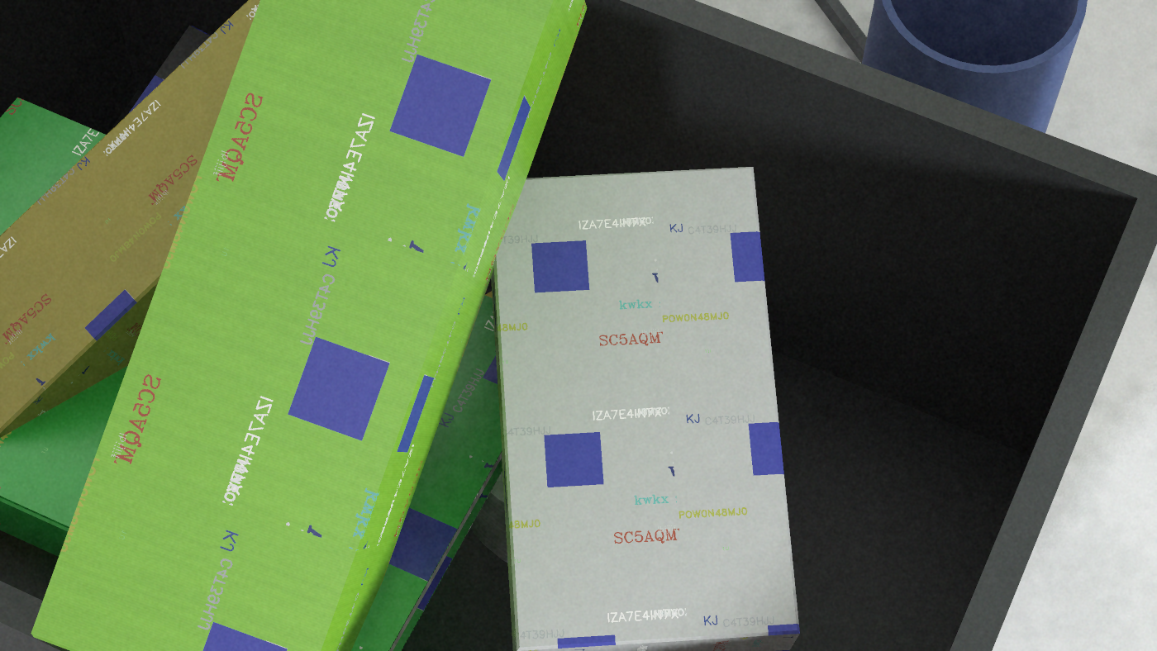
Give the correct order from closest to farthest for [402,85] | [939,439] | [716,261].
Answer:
[402,85]
[716,261]
[939,439]

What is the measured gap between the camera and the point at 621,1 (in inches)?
27.02

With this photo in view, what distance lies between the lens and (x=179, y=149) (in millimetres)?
665

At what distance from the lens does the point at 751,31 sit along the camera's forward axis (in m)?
0.681

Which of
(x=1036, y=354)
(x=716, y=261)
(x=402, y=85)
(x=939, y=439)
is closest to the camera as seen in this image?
(x=402, y=85)

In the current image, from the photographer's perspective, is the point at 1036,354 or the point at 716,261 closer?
the point at 716,261

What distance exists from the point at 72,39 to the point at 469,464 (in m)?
0.245

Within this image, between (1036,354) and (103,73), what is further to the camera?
(103,73)

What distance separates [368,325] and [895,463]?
281mm

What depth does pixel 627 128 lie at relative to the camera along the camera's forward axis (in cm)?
74.2

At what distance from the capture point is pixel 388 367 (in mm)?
572

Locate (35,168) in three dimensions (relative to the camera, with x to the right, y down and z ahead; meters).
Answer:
(-0.170, -0.049, 0.715)

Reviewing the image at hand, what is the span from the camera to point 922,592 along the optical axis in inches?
30.44

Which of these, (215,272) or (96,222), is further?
(96,222)

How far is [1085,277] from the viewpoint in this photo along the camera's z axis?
697 mm

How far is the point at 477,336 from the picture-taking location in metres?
0.698

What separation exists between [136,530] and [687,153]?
245 mm

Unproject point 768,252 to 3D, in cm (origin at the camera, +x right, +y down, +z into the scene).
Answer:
(6.4, -2.5, 76.6)

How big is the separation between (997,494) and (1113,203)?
0.529ft

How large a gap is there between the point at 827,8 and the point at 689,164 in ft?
0.571

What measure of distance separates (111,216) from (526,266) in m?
0.125

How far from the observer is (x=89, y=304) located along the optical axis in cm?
65.6

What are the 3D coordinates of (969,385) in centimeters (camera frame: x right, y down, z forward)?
(13.3, 2.0, 77.8)
